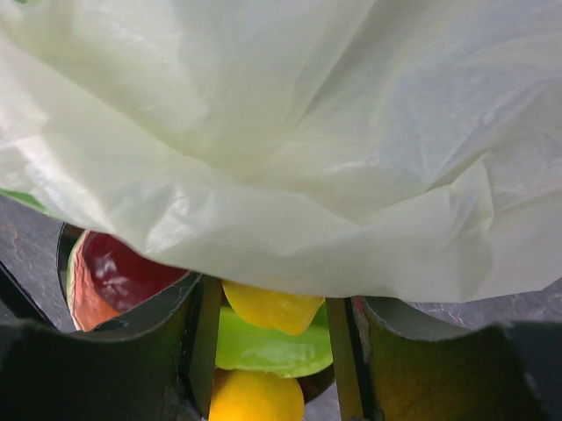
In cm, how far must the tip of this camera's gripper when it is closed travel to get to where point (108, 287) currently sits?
9.3

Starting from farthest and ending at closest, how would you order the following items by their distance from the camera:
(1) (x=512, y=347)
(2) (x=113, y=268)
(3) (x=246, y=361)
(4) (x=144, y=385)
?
(3) (x=246, y=361), (2) (x=113, y=268), (4) (x=144, y=385), (1) (x=512, y=347)

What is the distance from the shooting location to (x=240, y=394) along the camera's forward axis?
0.720 ft

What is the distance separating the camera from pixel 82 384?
4.4 centimetres

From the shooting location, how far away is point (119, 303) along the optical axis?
18.3 centimetres

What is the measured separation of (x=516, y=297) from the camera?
0.22 meters

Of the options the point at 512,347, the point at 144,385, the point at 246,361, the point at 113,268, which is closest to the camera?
the point at 512,347

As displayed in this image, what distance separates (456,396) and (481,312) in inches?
8.81

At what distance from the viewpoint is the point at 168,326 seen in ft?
0.24

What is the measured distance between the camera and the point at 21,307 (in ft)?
1.11

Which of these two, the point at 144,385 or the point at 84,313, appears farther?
the point at 84,313

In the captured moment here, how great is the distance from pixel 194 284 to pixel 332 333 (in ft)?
0.17

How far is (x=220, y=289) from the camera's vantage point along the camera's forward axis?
12.8cm

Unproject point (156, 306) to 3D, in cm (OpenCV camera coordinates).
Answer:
(-3.2, 2.5, 8.8)

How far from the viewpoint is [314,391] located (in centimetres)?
25.6

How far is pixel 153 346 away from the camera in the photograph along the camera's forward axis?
60 mm

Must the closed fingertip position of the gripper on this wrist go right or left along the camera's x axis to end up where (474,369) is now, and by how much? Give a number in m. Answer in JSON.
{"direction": "right", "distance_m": 0.025}

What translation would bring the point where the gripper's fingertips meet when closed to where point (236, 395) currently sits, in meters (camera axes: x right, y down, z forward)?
(-0.026, 0.098, 0.071)

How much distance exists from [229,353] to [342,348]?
0.13 meters

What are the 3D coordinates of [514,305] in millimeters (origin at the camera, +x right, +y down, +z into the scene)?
(156, 63, 225)

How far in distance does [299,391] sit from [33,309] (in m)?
0.28

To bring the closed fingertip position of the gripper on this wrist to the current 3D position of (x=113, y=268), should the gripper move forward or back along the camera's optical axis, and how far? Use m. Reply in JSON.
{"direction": "forward", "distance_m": 0.026}

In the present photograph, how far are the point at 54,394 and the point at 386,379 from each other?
0.172ft

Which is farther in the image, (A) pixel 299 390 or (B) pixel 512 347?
(A) pixel 299 390

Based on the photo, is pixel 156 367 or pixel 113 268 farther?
pixel 113 268

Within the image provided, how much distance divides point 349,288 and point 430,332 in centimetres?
3.3

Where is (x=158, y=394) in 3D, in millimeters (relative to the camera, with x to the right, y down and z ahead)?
(-23, 34, 64)
